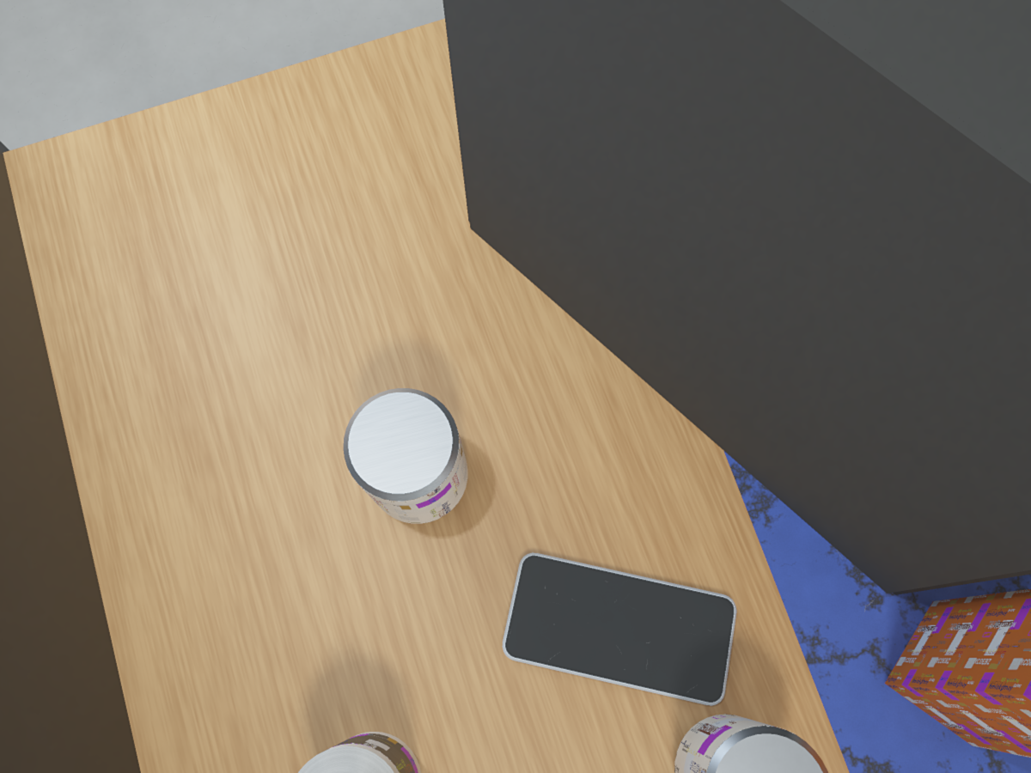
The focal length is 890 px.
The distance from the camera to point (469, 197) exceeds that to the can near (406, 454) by 4.4 inches.
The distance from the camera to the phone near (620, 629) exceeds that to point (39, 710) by 4.6 inches.
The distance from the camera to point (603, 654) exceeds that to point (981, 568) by 4.8 inches.
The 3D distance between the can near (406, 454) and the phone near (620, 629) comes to 8.0 inches.
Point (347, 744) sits 21.1 inches from the camera.
